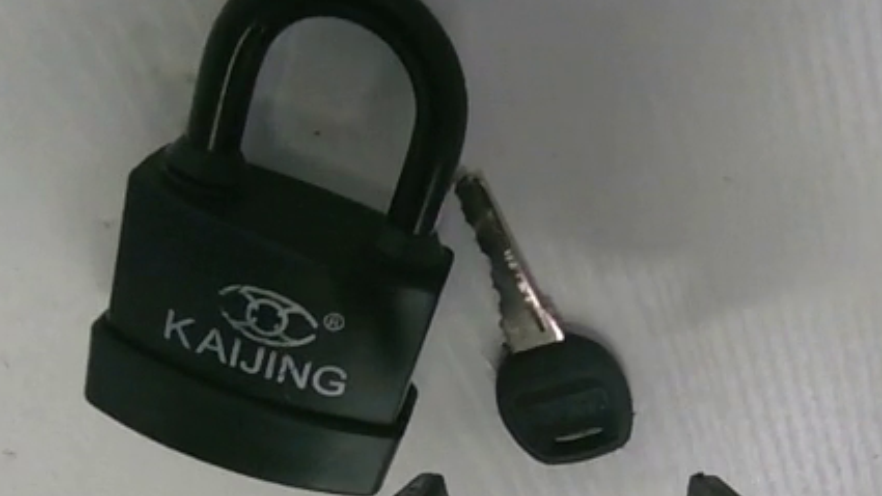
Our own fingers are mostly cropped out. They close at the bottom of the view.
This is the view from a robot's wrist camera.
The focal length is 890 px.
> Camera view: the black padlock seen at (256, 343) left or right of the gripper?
left
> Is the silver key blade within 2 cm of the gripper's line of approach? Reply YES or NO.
YES
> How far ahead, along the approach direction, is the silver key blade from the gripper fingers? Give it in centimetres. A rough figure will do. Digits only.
4
